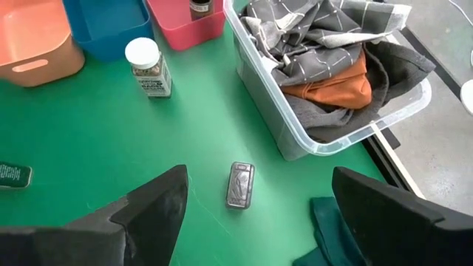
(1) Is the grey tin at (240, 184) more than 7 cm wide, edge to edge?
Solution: No
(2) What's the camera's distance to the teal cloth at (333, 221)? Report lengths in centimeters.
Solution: Depth: 35.8 cm.
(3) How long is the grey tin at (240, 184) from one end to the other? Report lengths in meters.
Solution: 0.059 m or so.
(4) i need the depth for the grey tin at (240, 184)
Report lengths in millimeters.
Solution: The camera is 309 mm from the grey tin at (240, 184).
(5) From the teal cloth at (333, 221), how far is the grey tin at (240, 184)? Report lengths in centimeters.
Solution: About 16.2 cm apart.
